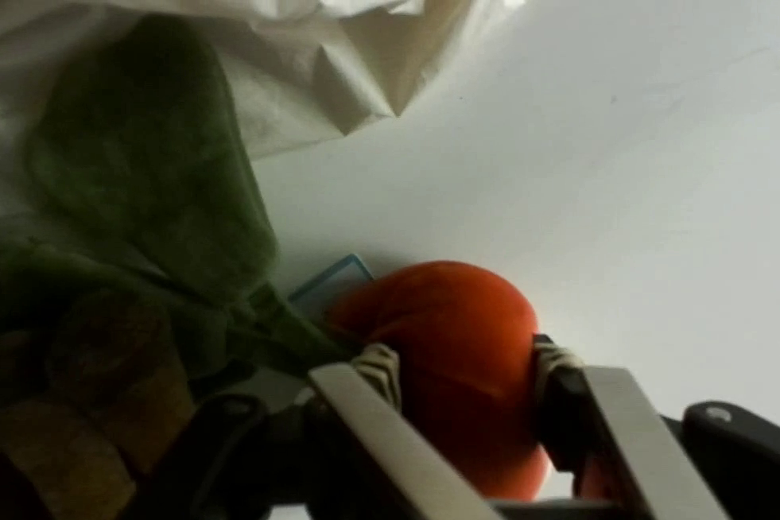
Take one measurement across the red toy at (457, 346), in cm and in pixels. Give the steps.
Real span ≈ 6.5 cm
Edges: (397, 271), (546, 457)
Apparent span = √((546 - 397)² + (457 - 271)²) = 238 px
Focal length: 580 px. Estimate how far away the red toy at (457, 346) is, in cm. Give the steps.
Depth = focal length × real span / apparent span = 580 × 6.5 / 238 = 15.8 cm
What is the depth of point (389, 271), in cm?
19.5
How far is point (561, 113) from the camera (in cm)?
17.5
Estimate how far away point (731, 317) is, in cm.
19.3
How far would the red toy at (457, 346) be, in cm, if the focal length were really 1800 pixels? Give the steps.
Depth = focal length × real span / apparent span = 1800 × 6.5 / 238 = 49.2 cm
